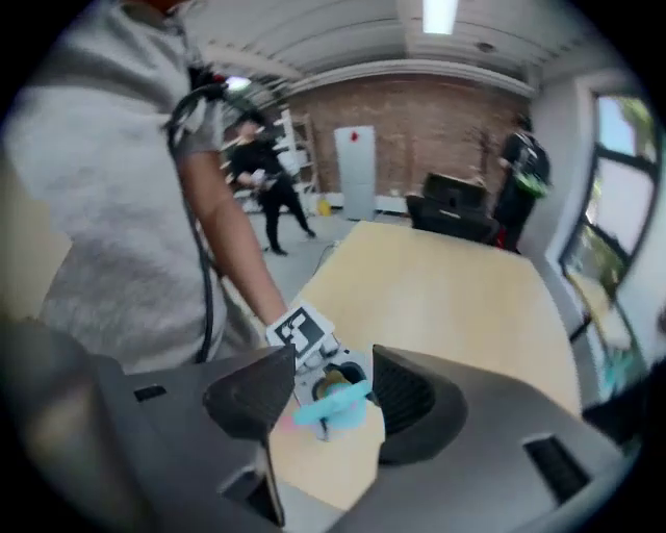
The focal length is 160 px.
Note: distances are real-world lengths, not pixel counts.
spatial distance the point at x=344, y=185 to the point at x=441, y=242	2.118 m
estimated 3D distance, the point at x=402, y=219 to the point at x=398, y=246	2.342 m
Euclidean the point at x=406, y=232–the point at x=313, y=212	2.575 m
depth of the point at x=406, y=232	0.730 m
